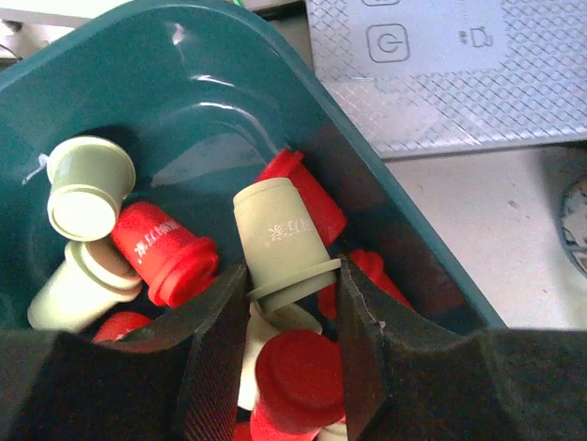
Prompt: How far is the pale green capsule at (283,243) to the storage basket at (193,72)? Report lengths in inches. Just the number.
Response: 3.8

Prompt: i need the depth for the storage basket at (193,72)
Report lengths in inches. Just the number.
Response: 6.8

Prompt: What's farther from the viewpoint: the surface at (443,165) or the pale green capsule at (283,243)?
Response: surface at (443,165)

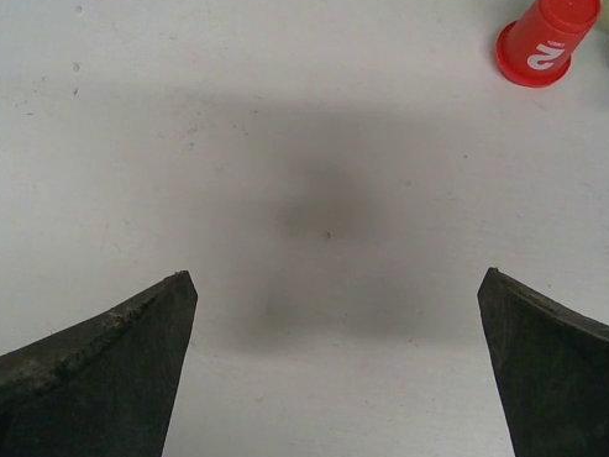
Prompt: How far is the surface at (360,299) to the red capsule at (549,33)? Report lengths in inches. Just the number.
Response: 5.5

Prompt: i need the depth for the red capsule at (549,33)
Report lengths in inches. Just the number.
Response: 7.9

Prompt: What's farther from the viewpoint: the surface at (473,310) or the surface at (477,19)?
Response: surface at (477,19)

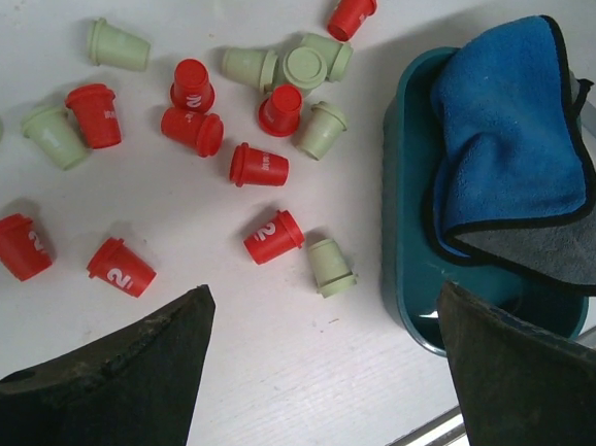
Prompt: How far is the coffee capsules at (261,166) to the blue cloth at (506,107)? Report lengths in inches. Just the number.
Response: 7.7

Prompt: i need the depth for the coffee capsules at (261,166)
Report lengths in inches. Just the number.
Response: 12.7

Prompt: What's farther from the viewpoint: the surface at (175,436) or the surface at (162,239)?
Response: surface at (162,239)

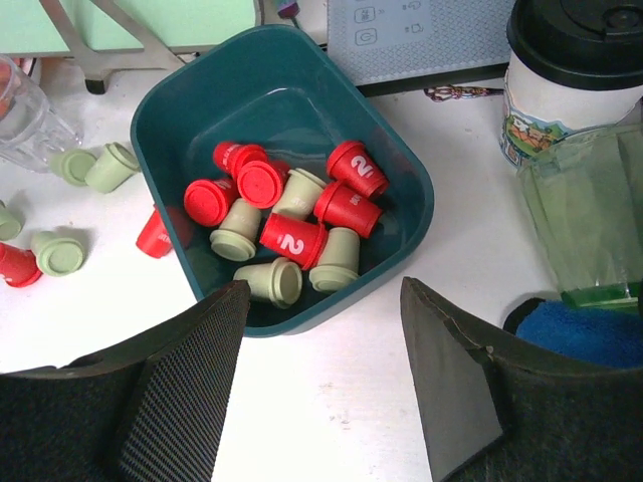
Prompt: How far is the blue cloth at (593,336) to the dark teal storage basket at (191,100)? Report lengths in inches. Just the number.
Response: 13.9

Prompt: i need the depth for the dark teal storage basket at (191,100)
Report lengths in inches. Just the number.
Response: 13.8

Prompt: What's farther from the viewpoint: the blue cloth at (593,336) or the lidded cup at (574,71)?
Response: blue cloth

